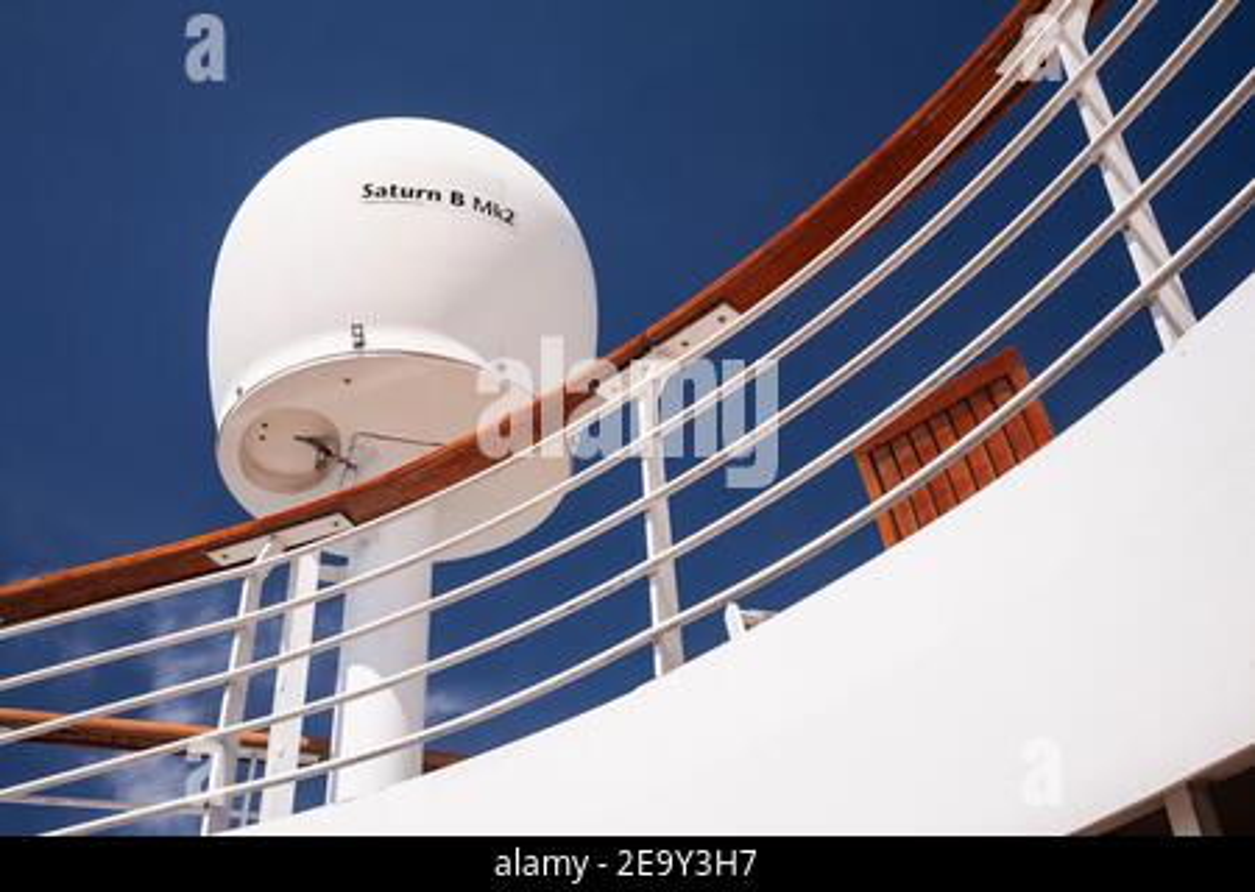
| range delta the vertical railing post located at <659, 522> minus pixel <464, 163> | -274 cm |
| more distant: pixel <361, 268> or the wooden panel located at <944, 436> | pixel <361, 268> |
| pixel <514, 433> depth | 443 cm |
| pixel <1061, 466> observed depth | 333 cm |
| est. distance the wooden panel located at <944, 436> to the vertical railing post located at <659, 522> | 119 cm |
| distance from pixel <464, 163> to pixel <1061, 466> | 406 cm |
